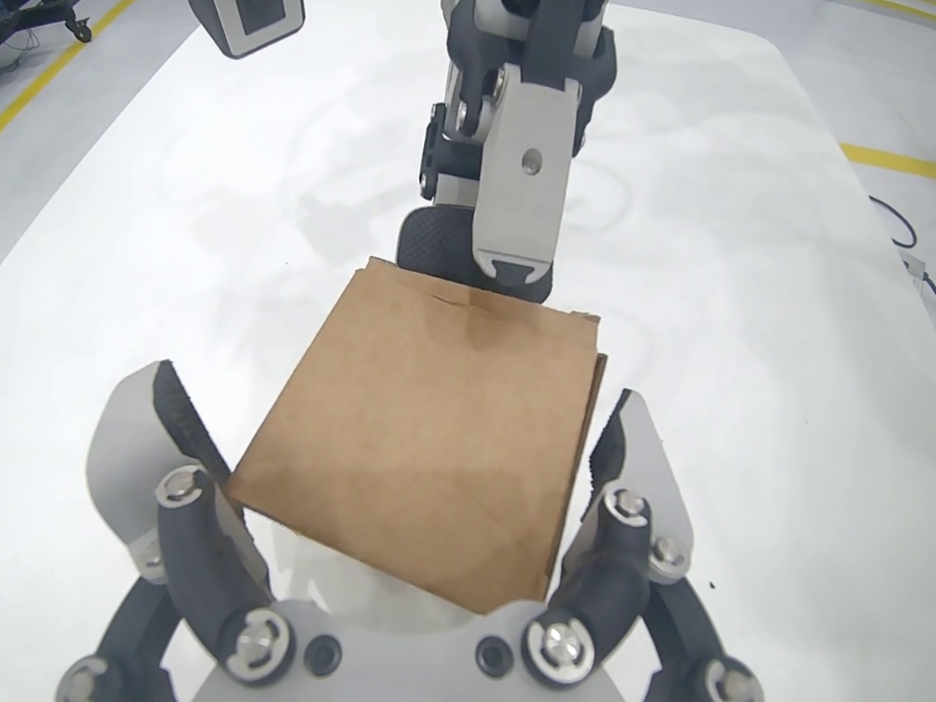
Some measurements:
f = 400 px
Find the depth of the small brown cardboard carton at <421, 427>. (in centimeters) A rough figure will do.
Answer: 11 cm
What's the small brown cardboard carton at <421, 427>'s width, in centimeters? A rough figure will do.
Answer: 8 cm
